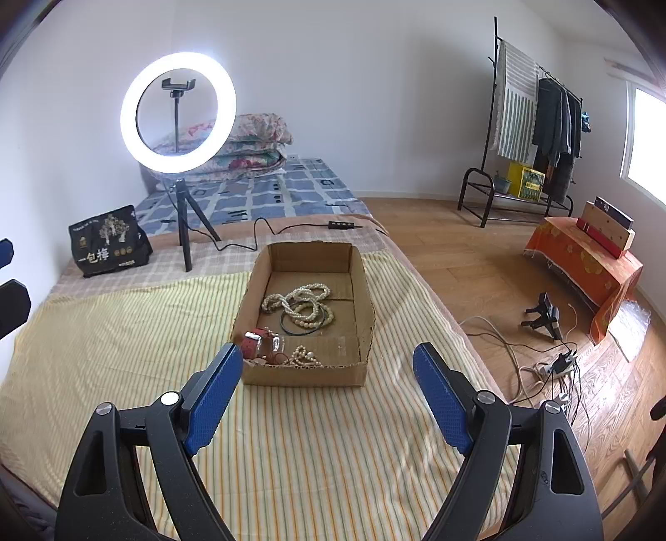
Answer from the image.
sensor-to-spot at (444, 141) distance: 168 cm
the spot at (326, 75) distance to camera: 130 cm
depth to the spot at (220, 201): 91 cm
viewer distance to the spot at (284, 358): 33 cm
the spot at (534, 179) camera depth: 148 cm
